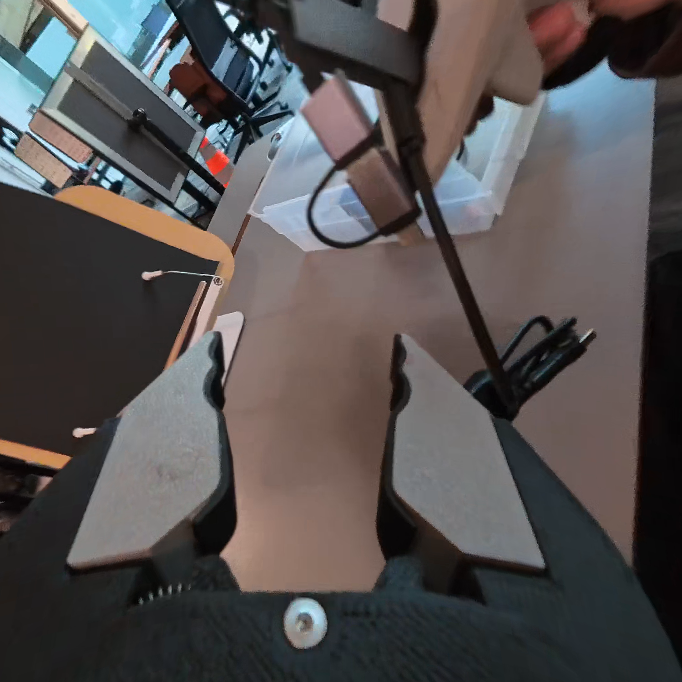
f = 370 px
If I'm looking through this camera, how far away is the spot at x=188, y=296?
=> ~46.8 centimetres
distance camera the spot at x=360, y=580
=> ~28.4 centimetres
Depth check: is the spot at x=494, y=220 in front of the spot at x=585, y=210 from the camera's point of view? True or false?
=> false
how far away is the spot at x=331, y=144 from the camera in this shot
=> ~12.2 centimetres
